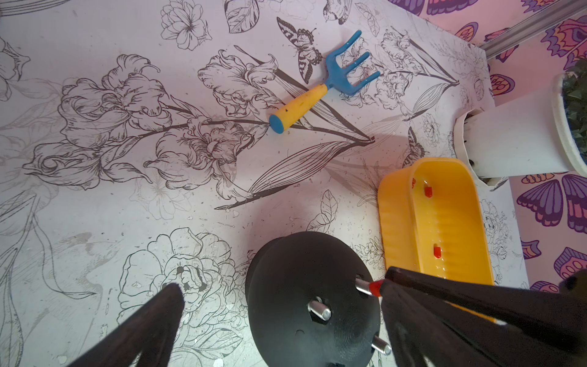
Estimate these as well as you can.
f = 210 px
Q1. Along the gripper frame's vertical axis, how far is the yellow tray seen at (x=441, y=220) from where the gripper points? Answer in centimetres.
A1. 14.2 down

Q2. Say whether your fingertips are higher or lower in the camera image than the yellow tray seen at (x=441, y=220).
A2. lower

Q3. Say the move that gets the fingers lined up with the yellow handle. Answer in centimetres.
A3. 1.4 to the right / 4.4 up

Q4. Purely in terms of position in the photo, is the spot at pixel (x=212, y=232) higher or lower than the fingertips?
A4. higher

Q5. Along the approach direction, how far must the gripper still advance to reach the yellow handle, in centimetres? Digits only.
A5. 20.9

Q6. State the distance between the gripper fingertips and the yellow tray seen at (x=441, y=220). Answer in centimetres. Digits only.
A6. 39.8

